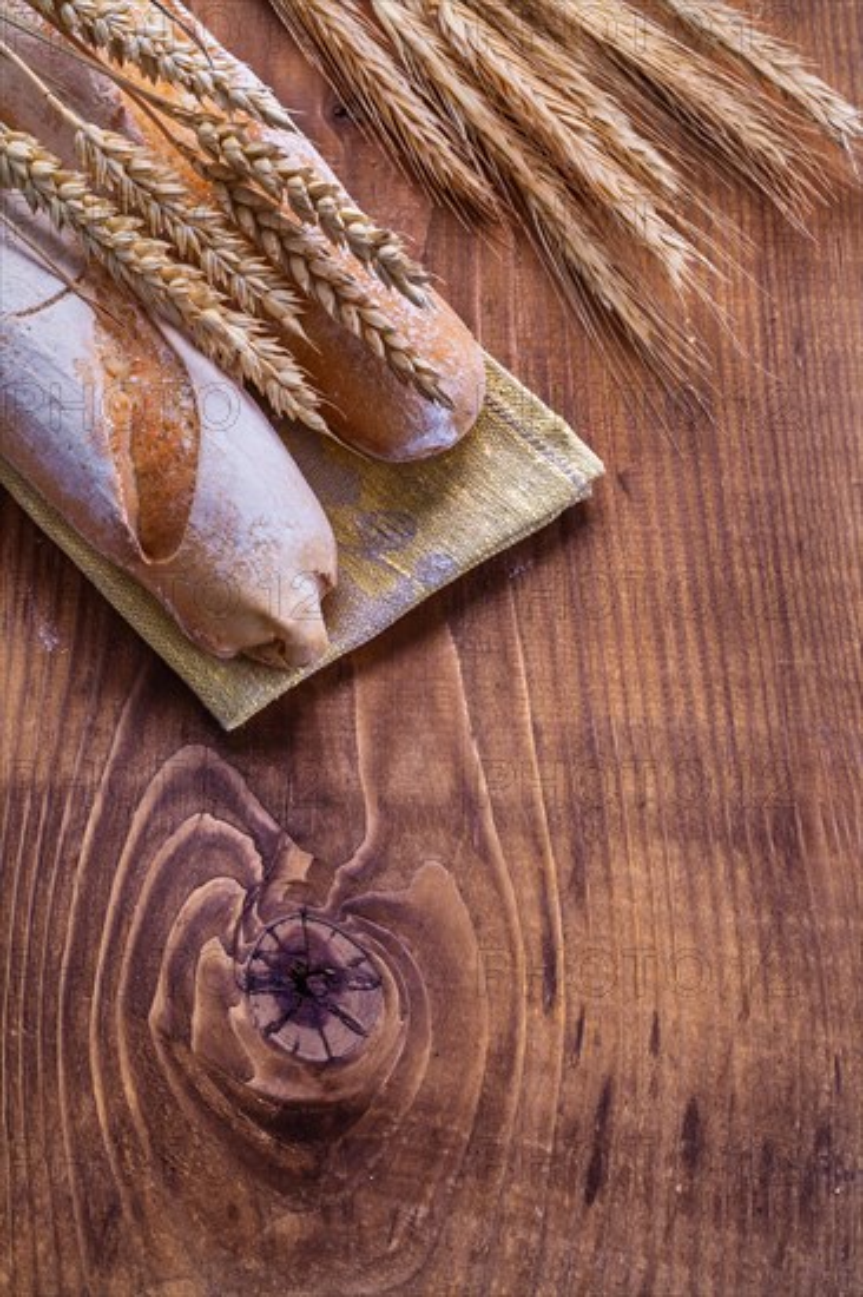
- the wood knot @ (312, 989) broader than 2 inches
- no
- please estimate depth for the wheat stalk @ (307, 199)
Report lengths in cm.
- 58.6 centimetres, roughly.
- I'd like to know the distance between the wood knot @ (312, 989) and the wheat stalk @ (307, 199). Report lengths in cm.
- Straight line: 19.1 centimetres.
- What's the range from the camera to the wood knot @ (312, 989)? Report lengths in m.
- The camera is 0.614 metres from the wood knot @ (312, 989).
